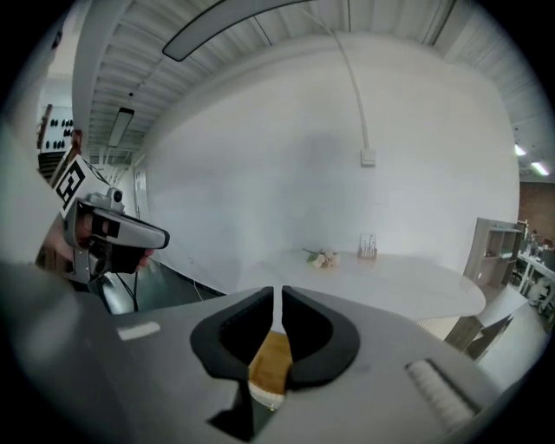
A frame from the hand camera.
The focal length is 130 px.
**How far do you reckon the spot at pixel [378, 125] is from the spot at pixel [189, 139]? Answer in cm.**
Estimated: 166.2 cm.

**The spot at pixel [326, 233] is how far from the camera? Answer in cm.**
Approximately 81.2 cm.

**Is it the spot at pixel [300, 122] or the spot at pixel [189, 139] that's closer to the camera?**
The spot at pixel [300, 122] is closer to the camera.

**Say how far the spot at pixel [165, 256] is from the spot at pixel [276, 228]. Answer in cm.**
Somewhere around 206.9 cm.

